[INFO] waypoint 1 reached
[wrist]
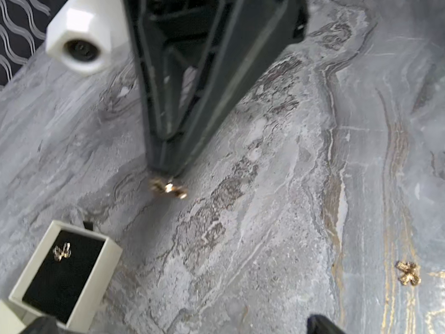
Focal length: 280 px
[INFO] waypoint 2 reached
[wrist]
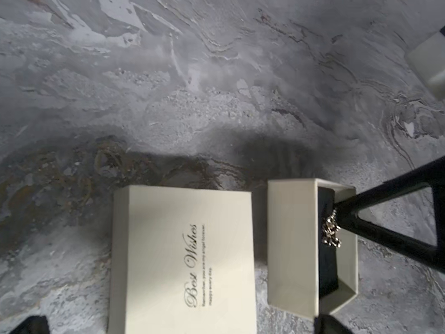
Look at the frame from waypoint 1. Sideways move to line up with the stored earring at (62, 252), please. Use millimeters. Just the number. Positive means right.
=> -118
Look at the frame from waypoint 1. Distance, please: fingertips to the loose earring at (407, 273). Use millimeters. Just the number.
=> 192
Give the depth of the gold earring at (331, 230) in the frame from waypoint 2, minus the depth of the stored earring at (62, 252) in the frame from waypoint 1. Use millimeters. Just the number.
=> -57
